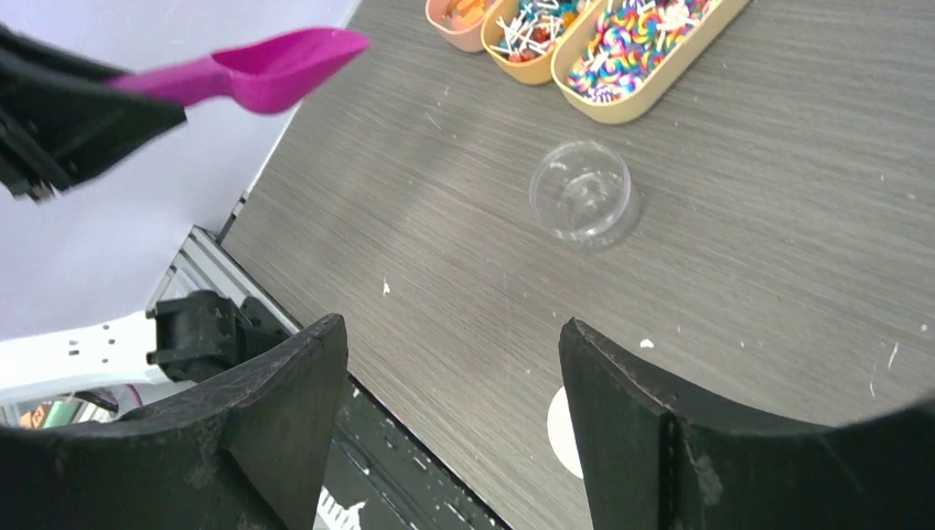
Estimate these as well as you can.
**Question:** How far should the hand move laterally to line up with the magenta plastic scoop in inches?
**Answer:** left 5.3 in

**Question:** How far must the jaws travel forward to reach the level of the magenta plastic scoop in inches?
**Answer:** approx. 9.7 in

